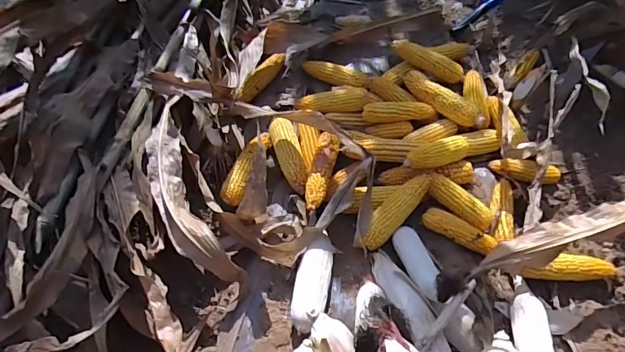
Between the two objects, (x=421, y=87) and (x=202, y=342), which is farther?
(x=421, y=87)

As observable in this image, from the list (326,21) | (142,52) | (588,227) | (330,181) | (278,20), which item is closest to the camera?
(588,227)

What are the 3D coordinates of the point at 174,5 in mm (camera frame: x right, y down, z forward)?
(-344, -425, 1026)

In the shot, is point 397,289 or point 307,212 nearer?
point 397,289

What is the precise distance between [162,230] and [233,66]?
16.70 inches

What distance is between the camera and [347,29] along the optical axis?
1136mm

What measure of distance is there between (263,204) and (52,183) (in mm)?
415

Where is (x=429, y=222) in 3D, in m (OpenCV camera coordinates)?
(0.231, 0.091, 0.813)

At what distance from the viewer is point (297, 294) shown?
729 millimetres

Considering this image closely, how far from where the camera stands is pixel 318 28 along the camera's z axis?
1.177m

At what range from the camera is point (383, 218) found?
79.2cm

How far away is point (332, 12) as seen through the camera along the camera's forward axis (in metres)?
1.259

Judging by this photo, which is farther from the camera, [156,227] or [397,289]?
[156,227]

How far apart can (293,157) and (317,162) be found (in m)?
0.054

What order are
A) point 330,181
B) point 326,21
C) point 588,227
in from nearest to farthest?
1. point 588,227
2. point 330,181
3. point 326,21

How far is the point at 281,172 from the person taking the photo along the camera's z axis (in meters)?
0.903

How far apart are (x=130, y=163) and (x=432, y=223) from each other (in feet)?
2.005

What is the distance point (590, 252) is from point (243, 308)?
26.92 inches

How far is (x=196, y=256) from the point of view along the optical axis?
2.397 feet

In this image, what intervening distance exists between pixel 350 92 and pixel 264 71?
0.828ft

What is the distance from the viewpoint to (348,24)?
1.160 metres

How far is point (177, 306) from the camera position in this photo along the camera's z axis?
2.615 ft

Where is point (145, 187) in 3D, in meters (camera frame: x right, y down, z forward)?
(-0.324, 0.022, 0.804)
